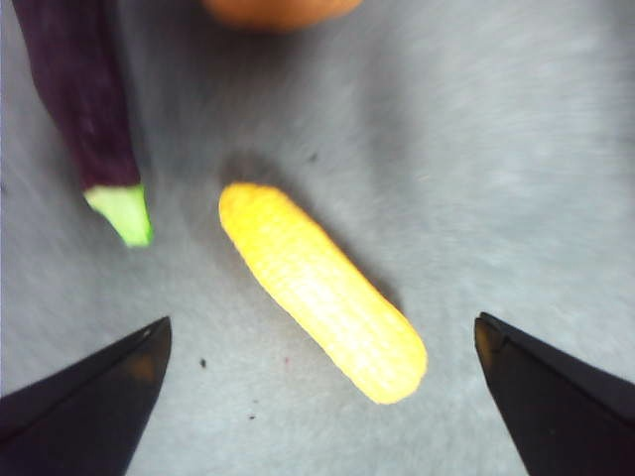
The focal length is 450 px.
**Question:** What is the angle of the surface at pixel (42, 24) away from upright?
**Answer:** 77 deg

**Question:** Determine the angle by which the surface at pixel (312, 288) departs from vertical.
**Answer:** 81 deg

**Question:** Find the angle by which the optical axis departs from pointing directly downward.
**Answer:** 14 deg

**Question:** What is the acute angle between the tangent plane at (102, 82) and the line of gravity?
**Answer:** 81 deg

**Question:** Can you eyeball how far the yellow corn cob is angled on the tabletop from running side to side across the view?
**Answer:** 46 deg

